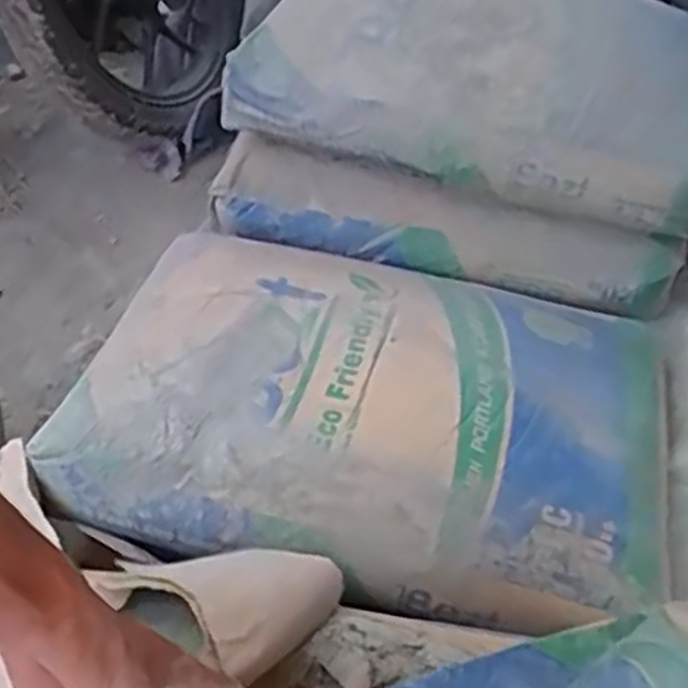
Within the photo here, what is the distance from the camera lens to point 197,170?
1.292 metres

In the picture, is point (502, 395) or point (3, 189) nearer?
point (502, 395)

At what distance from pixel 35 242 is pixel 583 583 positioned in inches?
36.97

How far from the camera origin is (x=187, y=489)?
2.377 feet

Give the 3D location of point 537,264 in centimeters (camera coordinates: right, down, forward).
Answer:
(24.0, -9.8, 103.1)

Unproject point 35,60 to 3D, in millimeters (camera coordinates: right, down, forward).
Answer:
(-416, -382, 1091)

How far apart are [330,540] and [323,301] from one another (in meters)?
0.279

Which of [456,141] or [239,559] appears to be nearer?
[239,559]

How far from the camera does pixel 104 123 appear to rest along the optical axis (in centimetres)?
120.5

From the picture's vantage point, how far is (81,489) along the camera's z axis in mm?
751

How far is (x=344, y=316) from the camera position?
0.878 meters

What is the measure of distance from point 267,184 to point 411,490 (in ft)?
1.659

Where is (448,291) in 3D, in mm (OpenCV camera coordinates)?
(120, -61, 961)

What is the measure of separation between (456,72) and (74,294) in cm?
62.0

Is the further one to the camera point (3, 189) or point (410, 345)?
point (3, 189)

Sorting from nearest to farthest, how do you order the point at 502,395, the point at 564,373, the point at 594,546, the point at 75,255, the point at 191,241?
the point at 594,546 → the point at 502,395 → the point at 564,373 → the point at 191,241 → the point at 75,255

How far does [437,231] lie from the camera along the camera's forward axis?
995 millimetres

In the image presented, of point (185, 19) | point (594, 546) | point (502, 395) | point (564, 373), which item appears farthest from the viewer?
point (185, 19)

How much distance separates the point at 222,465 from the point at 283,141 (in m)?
0.461

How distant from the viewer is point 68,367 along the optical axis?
3.618ft

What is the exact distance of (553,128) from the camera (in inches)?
35.41

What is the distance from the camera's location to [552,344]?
2.952ft

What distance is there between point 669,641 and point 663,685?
2.3cm
